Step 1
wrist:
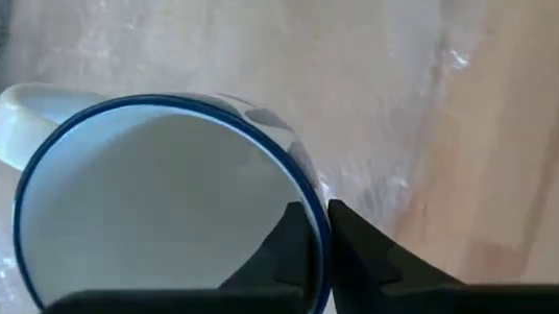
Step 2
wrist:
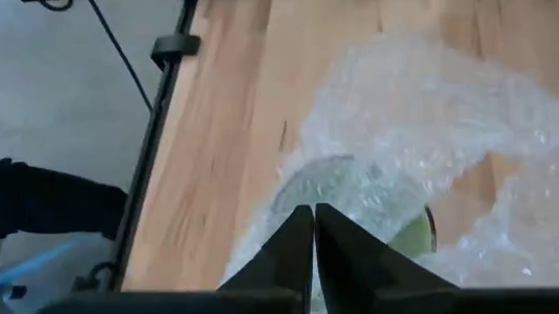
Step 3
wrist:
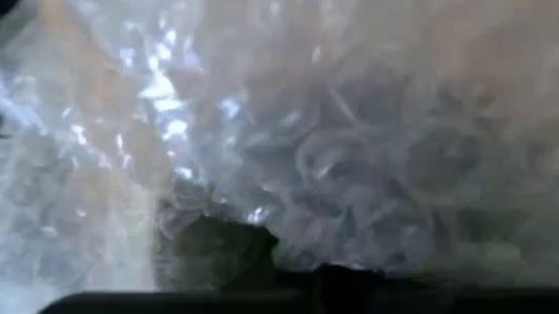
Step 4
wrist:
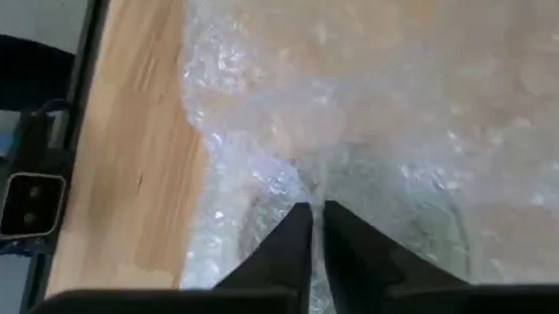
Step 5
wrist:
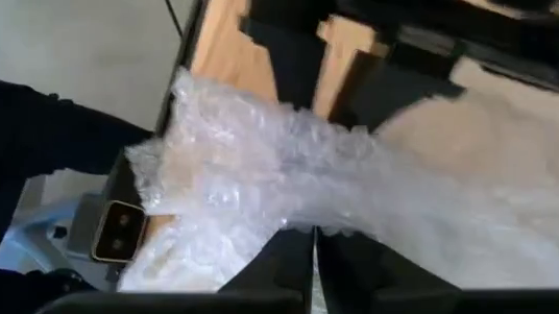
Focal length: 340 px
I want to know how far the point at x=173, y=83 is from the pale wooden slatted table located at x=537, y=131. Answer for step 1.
That's roughly 274 millimetres.
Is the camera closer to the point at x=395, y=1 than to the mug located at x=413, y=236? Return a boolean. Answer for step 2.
False
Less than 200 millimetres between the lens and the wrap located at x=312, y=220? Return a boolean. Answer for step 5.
True
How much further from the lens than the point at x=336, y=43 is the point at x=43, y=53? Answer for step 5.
Around 1072 millimetres deeper.
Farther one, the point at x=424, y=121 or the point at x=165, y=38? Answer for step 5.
The point at x=165, y=38.
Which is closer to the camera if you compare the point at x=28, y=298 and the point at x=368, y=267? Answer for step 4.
I'd say the point at x=368, y=267.
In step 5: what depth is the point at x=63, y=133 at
It's about 600 millimetres away.
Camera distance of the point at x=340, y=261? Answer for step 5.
Its depth is about 74 millimetres.
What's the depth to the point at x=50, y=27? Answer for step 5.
The point at x=50, y=27 sits about 1404 millimetres away.
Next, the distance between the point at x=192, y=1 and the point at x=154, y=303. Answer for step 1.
About 252 millimetres, straight-line.
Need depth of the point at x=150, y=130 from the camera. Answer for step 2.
361 millimetres, roughly.
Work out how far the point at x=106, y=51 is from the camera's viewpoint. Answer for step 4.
About 265 millimetres.
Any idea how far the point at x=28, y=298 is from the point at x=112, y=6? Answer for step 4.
They're about 233 millimetres apart.
